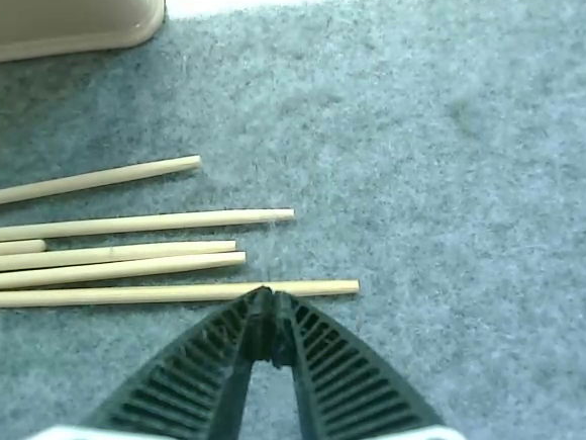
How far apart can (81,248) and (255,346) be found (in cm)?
9.7

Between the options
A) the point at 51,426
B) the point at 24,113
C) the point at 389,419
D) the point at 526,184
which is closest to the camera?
the point at 389,419

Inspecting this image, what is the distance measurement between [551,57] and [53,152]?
0.22 metres

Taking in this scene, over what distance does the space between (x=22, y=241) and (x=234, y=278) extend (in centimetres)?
8.1

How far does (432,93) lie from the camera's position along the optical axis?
19.3 cm

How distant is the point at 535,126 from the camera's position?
0.603 ft

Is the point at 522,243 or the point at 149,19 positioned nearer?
the point at 522,243

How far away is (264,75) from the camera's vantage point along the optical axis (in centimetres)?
20.1

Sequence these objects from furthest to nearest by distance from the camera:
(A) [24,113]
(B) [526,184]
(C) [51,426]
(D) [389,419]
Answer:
(A) [24,113]
(B) [526,184]
(C) [51,426]
(D) [389,419]

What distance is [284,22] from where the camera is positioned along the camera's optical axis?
212 millimetres

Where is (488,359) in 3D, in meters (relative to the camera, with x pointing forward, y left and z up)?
(0.152, -0.065, -0.047)

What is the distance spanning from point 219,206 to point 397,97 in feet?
0.29

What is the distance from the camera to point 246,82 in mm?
201

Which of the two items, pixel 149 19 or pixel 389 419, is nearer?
pixel 389 419

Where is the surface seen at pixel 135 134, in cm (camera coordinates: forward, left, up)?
(19.4, 6.6, 3.6)

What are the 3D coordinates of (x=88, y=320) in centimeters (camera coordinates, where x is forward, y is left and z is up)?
(16.5, 7.3, -3.6)

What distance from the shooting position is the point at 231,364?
94 mm

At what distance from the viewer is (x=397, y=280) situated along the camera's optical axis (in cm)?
16.4

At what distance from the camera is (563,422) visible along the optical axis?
0.14m

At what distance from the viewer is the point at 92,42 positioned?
0.21 m

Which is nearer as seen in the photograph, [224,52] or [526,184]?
[526,184]

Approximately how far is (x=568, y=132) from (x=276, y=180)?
12.0 cm

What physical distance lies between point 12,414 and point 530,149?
21.2 centimetres
